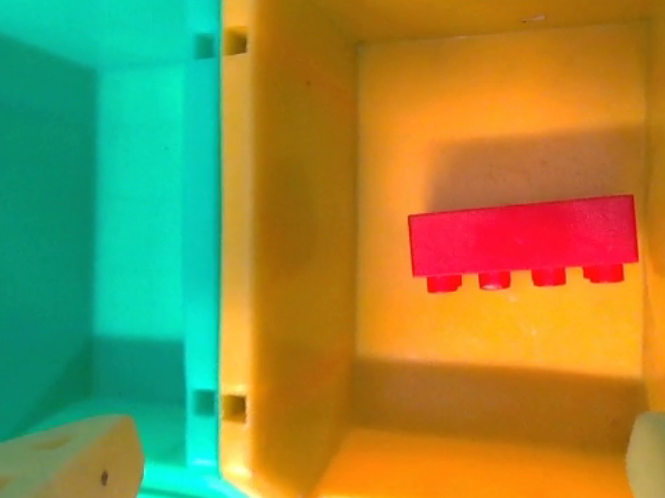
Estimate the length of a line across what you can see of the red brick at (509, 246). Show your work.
True size ≈ 6.4 cm
Opposite edges: (411, 254), (636, 236)
Size in pixels = sqrt((636 - 411)^2 + (254 - 236)^2) = 226 px
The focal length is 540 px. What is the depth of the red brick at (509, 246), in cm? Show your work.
Depth = focal length * true size / size in pixels = 540 * 6.4 / 226 = 15.3 cm
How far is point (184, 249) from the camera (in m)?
0.136
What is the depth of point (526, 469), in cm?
17.1
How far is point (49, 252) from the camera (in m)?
0.212
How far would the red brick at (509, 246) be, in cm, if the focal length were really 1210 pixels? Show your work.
Depth = focal length * true size / size in pixels = 1210 * 6.4 / 226 = 34.3 cm
